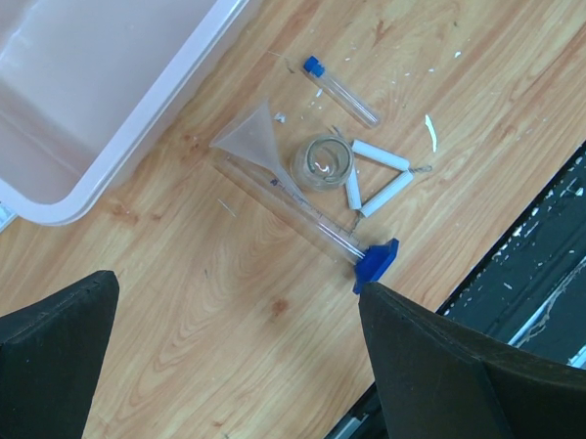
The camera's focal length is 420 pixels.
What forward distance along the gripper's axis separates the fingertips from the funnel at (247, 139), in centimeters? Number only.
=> 19.5
